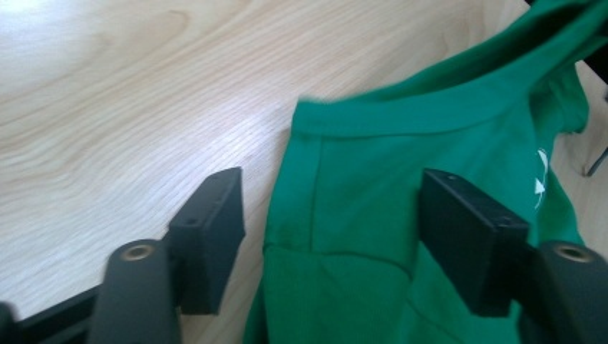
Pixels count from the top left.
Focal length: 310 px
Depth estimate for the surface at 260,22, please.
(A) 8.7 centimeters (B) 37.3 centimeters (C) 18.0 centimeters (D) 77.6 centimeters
(C)
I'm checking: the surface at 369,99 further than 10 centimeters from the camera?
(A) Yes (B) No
(A)
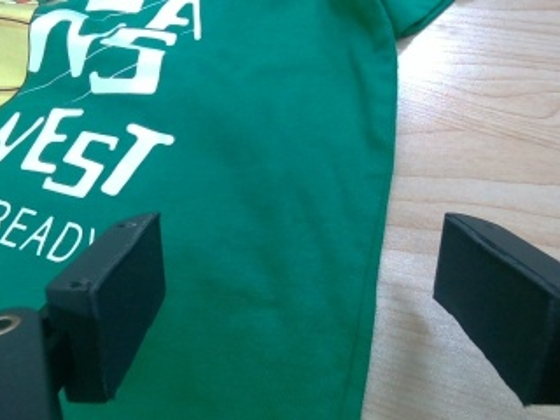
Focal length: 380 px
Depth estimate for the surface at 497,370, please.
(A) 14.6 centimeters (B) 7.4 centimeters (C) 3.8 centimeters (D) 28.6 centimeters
(B)
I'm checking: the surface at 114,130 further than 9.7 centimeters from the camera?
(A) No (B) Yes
(B)
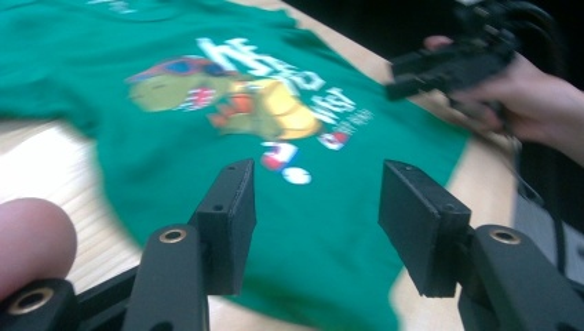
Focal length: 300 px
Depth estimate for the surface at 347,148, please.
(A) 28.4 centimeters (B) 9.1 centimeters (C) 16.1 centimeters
(A)
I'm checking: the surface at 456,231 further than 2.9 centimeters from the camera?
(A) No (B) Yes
(B)
